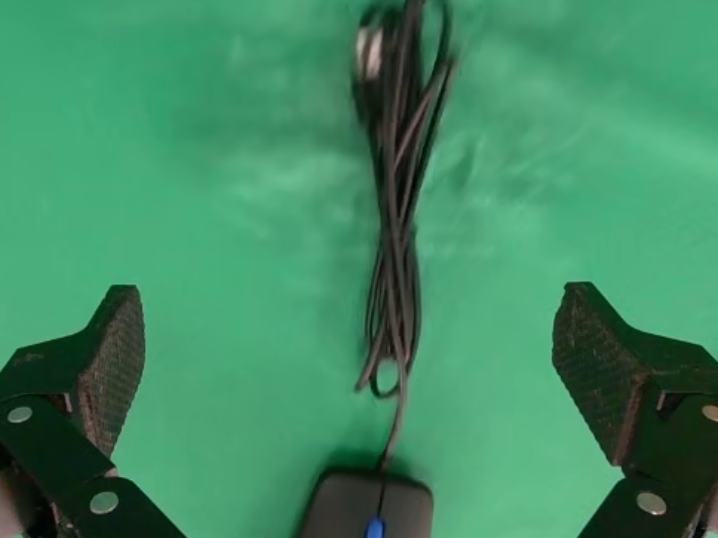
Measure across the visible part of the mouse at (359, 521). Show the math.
True size ~ 5.4 cm
Endpoints: (301, 521), (430, 521)
Size in the image = 430 - 301 = 129 px
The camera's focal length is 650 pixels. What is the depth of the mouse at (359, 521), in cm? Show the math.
Distance from the camera = focal length * true size / size in the image = 650 * 5.4 / 129 = 27.2 cm
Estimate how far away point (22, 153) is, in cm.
21.5
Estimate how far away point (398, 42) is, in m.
0.214
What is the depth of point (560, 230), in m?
0.244
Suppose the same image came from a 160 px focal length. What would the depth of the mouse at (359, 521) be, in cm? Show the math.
Distance from the camera = focal length * true size / size in the image = 160 * 5.4 / 129 = 6.7 cm
